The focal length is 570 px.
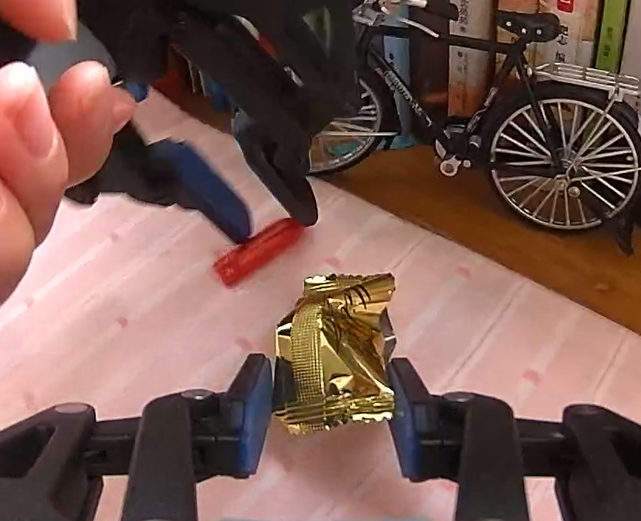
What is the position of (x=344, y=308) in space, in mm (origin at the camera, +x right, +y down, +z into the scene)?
(7, 13, 154)

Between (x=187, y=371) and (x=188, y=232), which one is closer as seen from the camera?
(x=187, y=371)

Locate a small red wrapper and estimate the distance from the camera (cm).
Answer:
[252, 255], 23.5 cm

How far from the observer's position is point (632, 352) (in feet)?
0.615

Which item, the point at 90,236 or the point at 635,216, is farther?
the point at 90,236

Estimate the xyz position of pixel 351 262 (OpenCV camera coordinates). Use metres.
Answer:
(0.013, 0.001, 0.231)

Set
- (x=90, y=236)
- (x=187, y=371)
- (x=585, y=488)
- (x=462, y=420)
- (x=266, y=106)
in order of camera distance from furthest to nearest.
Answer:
(x=90, y=236) > (x=187, y=371) > (x=266, y=106) > (x=462, y=420) > (x=585, y=488)

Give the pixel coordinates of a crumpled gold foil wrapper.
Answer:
(334, 356)

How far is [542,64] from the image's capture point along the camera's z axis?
7.84 inches

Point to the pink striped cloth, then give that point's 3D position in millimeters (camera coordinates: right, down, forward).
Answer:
(541,356), at (78, 35, 193)

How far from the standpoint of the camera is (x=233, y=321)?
21.7cm

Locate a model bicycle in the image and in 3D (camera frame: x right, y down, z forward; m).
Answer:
[528, 108], at (0.080, -0.058, 0.207)

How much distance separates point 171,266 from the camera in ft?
0.785

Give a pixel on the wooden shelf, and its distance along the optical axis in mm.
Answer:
(605,279), 215 mm

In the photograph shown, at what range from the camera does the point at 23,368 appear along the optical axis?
20.9cm

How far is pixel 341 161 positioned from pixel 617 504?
22.1 centimetres

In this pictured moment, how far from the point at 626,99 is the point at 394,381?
0.145 m

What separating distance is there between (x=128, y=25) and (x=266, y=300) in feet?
0.425

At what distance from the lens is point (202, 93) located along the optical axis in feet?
1.068

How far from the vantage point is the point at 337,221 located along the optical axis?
0.811 feet

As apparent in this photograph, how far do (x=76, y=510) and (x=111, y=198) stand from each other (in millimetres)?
222

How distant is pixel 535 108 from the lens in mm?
206
